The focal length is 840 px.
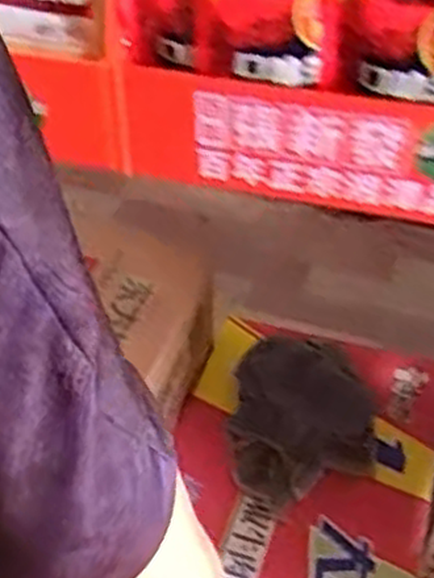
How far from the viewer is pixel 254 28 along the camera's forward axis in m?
0.54

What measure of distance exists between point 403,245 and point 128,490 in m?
1.70

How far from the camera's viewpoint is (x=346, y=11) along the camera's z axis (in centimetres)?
52.1

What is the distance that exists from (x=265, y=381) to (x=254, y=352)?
0.06m

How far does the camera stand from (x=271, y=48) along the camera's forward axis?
547mm

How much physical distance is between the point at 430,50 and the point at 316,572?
55.8 cm

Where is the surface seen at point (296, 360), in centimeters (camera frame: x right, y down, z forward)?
(9.5, 8.6, 100.7)

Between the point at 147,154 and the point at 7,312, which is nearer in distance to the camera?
the point at 7,312

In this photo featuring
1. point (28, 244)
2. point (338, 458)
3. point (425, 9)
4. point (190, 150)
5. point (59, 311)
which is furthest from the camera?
point (338, 458)

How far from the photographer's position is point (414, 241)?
1.92m

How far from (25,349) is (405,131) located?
1.235 feet

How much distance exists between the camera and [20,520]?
11.15 inches

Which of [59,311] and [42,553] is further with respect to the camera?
[42,553]

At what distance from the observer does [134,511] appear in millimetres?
303

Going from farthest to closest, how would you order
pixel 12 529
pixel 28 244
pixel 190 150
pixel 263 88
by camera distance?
1. pixel 190 150
2. pixel 263 88
3. pixel 12 529
4. pixel 28 244

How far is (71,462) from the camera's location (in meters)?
0.28

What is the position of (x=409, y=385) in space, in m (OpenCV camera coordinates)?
(0.236, 0.119, 1.044)

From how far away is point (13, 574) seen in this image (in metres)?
0.30

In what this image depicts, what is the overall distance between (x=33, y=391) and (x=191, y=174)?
399mm

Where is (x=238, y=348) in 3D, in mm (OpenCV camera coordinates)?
(28, 77, 1089)

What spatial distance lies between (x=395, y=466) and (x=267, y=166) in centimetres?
51.7

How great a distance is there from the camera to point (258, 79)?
56.1cm

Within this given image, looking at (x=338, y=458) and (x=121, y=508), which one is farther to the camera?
(x=338, y=458)
